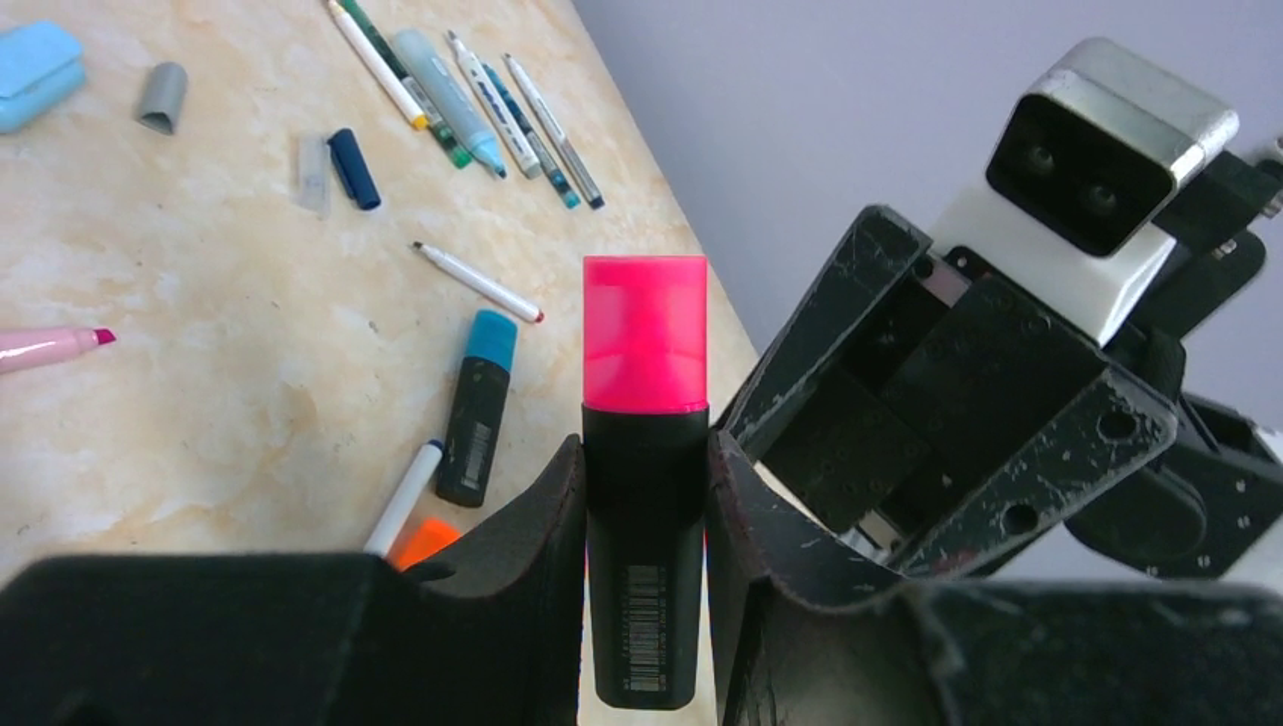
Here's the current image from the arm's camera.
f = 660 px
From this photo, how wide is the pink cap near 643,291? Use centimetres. 2.6
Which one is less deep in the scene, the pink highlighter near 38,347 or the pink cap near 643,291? pink cap
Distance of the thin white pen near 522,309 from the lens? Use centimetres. 38.8
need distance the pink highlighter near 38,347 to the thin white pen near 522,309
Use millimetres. 220
